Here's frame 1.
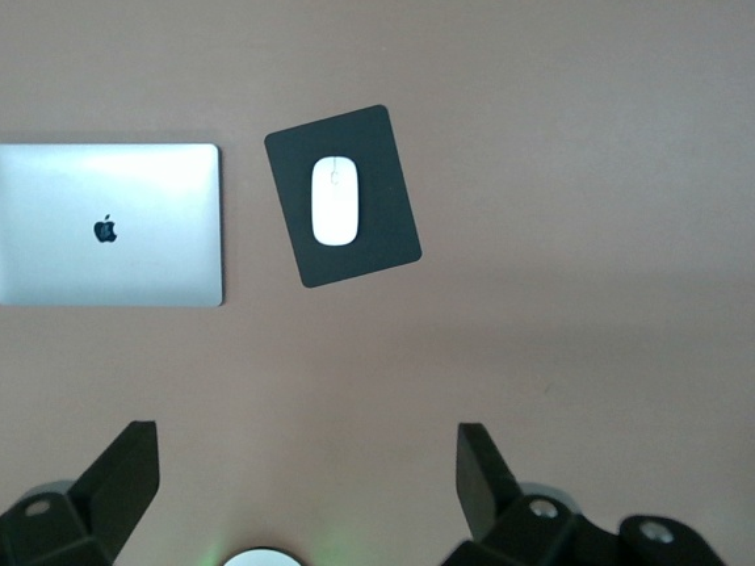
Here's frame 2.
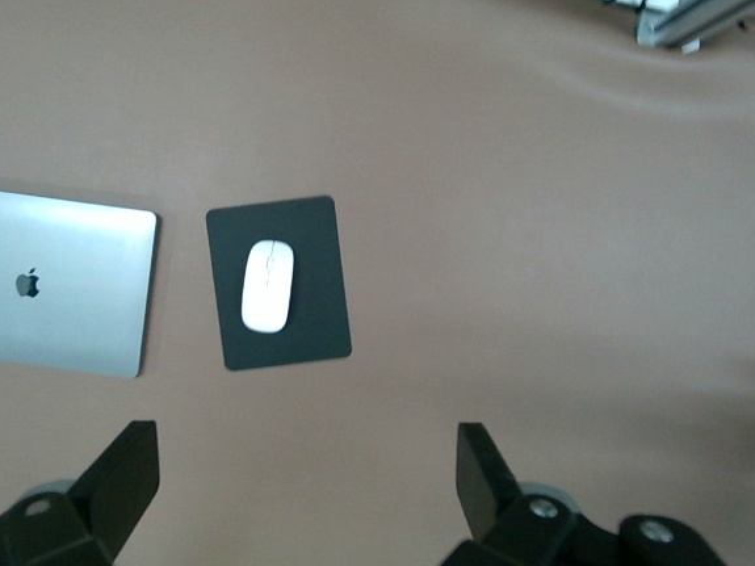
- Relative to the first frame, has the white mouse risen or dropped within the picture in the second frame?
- Dropped
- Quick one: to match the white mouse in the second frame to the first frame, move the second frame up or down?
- Up
